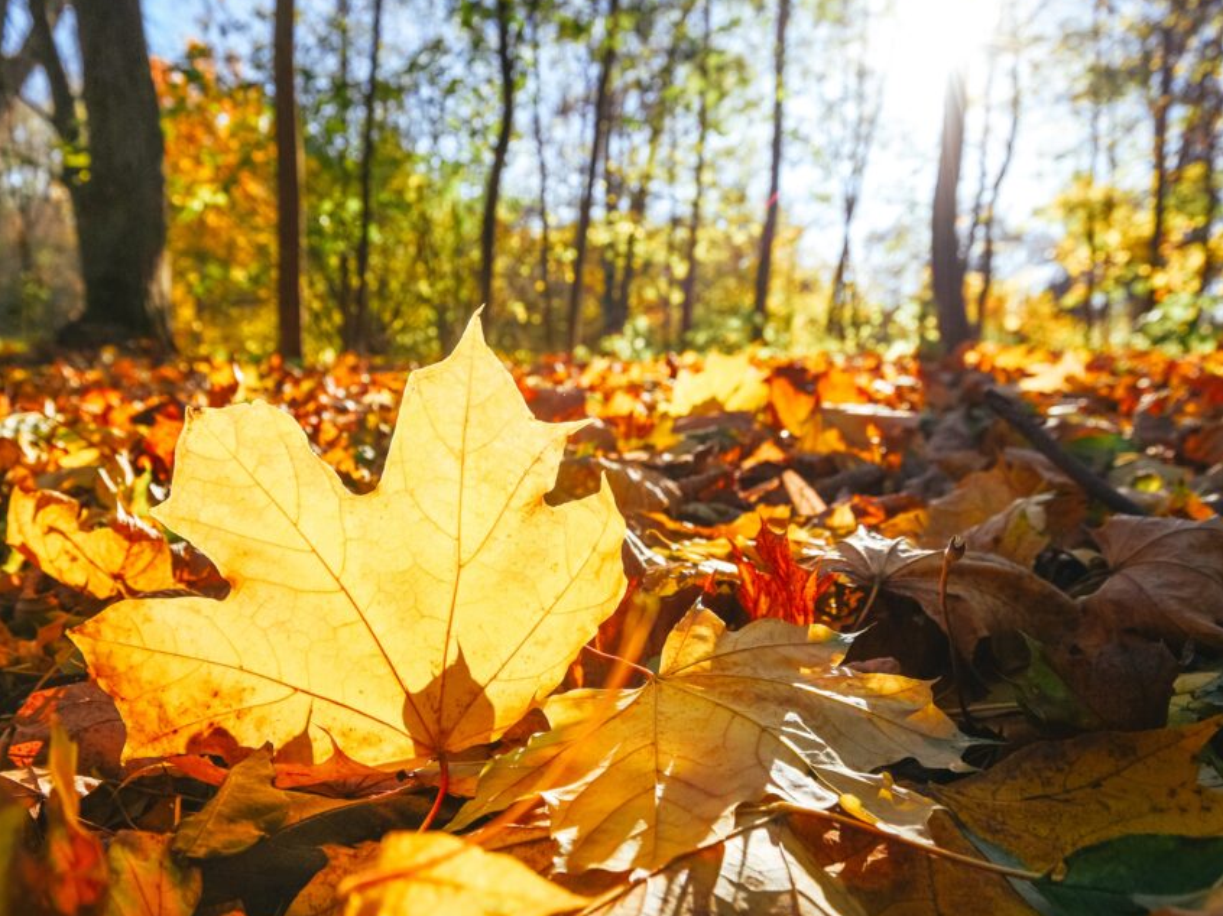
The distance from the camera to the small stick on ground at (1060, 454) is 73 cm.
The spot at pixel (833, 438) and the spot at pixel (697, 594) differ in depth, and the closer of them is the spot at pixel (697, 594).
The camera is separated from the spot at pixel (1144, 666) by 52 cm.
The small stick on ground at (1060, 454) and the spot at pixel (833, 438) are 20 cm apart.
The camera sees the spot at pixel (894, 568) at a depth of 60 cm.
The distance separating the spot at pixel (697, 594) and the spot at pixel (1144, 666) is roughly 24 cm.
